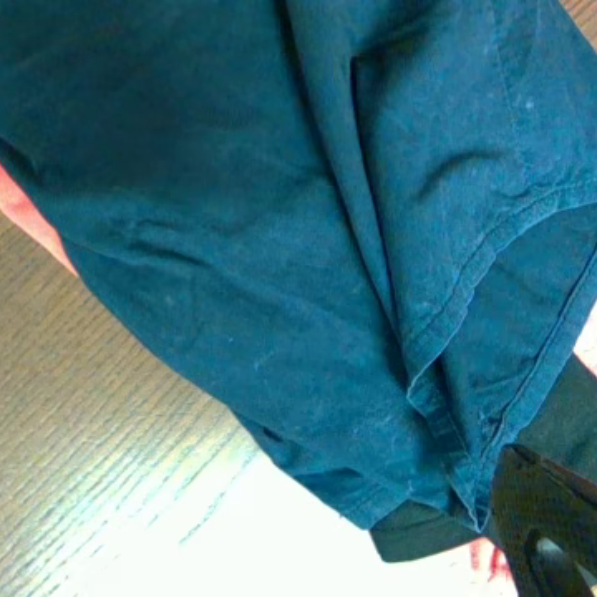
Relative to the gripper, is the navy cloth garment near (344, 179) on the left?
No
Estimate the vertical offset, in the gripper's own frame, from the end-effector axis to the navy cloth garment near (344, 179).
Move 24 millimetres up.
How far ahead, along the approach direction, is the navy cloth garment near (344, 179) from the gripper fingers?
143 millimetres ahead.
